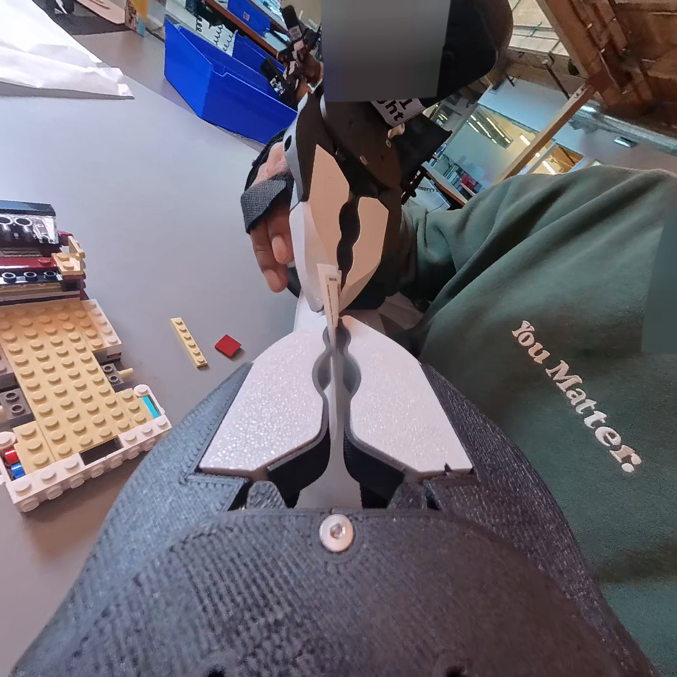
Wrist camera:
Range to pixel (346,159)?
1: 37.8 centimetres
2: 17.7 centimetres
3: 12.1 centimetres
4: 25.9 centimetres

2

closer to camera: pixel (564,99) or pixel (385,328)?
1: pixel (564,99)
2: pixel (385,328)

2

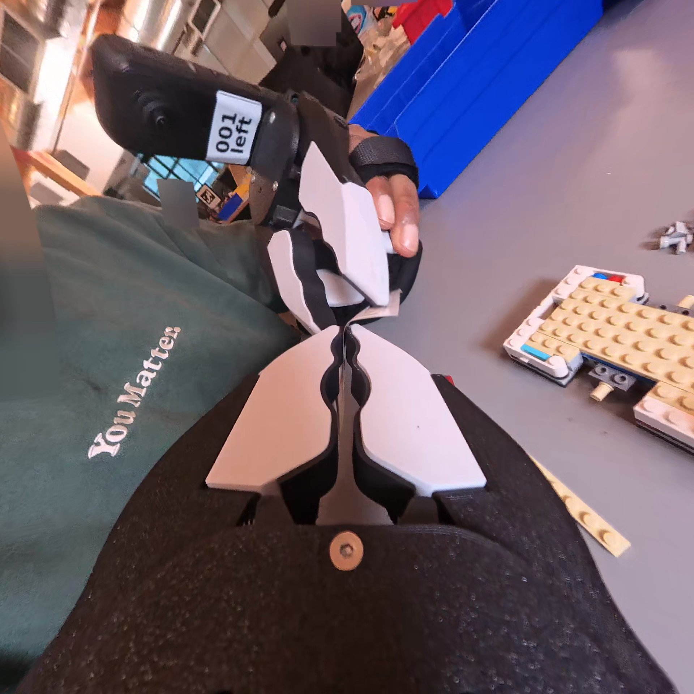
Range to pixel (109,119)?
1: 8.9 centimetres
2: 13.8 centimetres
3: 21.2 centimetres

2

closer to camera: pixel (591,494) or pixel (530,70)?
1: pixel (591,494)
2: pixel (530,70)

1

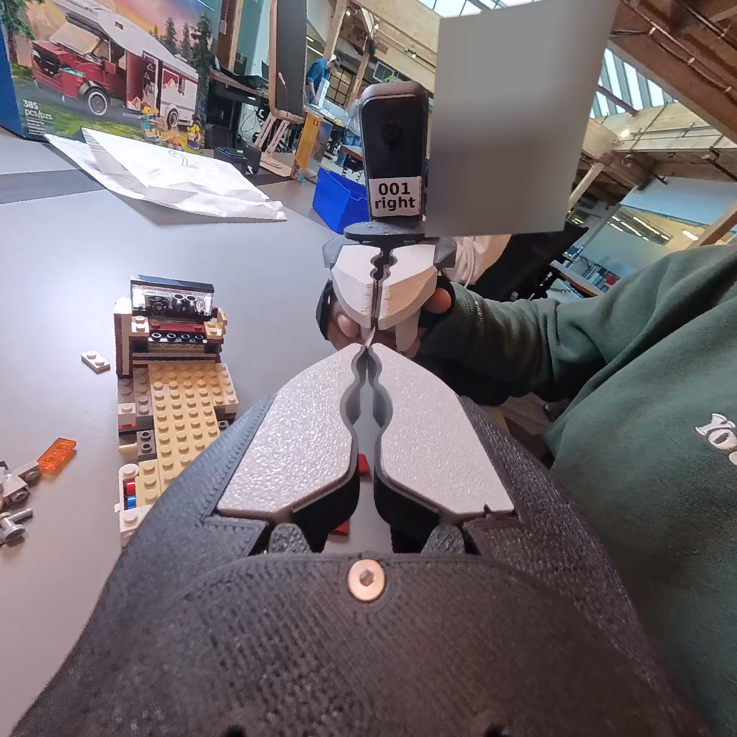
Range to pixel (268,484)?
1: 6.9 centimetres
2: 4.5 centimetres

1

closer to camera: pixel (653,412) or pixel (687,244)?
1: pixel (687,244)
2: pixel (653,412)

2

